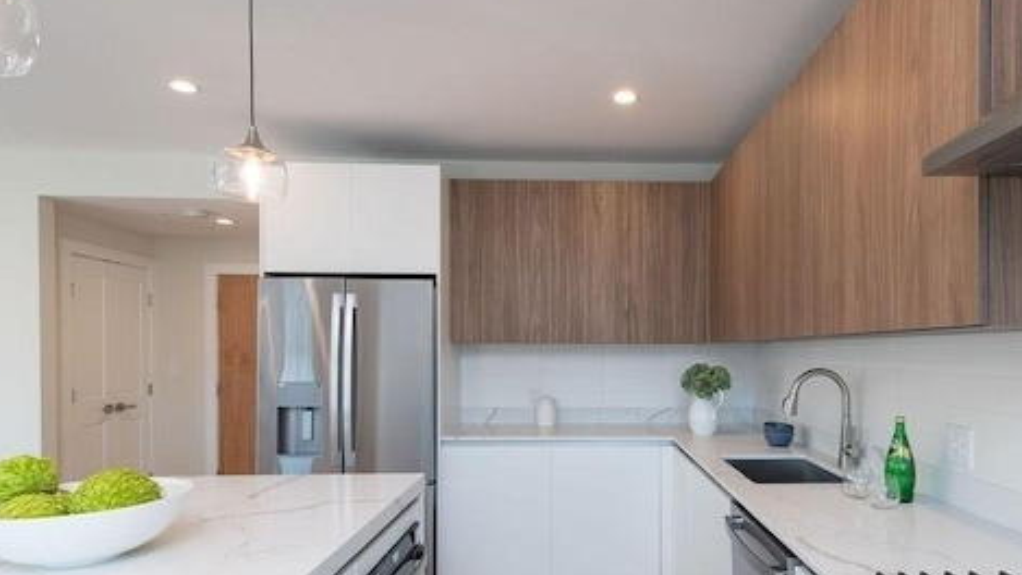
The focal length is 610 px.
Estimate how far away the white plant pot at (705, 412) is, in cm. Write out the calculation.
Endpoints: (705, 397), (705, 437)
Actual span ≈ 21.9 cm
Span in pixels = 437 - 397 = 40 px
Distance from the camera = focal length × actual span / span in pixels = 610 × 21.9 / 40 = 334.0 cm
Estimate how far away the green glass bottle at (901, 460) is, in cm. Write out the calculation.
Endpoints: (900, 416), (899, 503)
Actual span ≈ 25.9 cm
Span in pixels = √((900 - 899)² + (503 - 416)²) = 87 px
Distance from the camera = focal length × actual span / span in pixels = 610 × 25.9 / 87 = 181.6 cm
